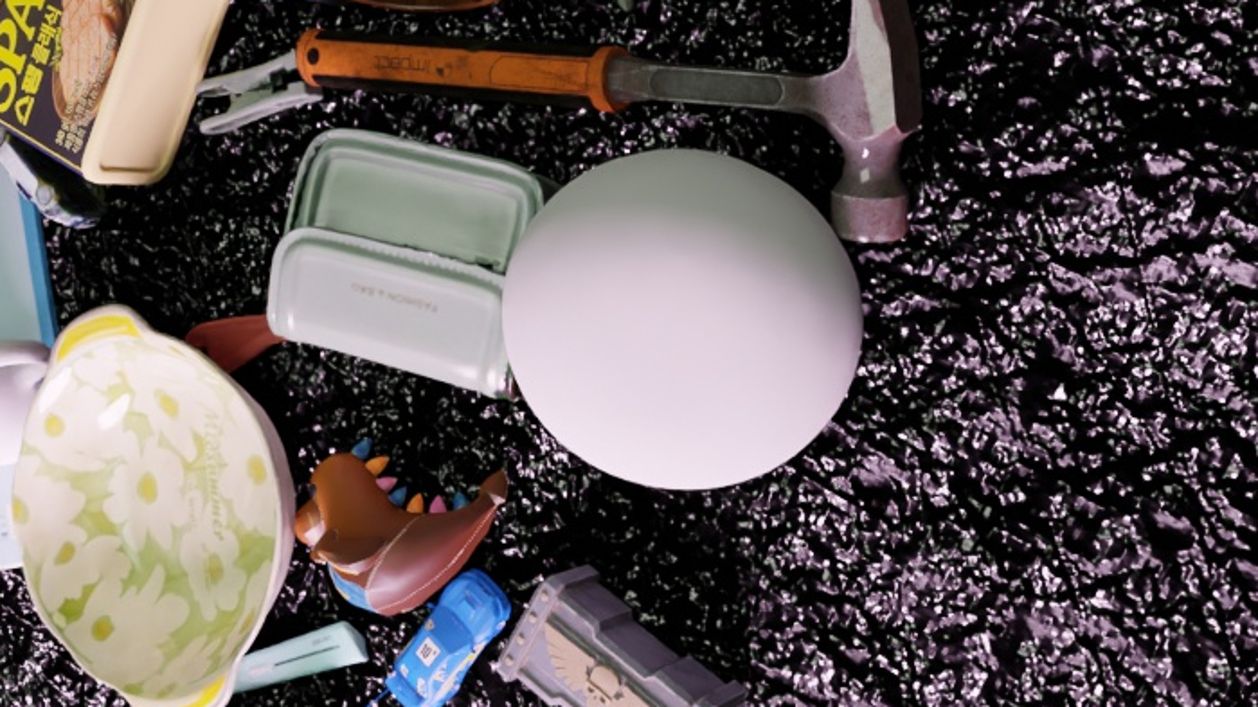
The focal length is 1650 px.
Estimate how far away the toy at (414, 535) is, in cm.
80.7
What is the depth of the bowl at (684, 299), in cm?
67.3
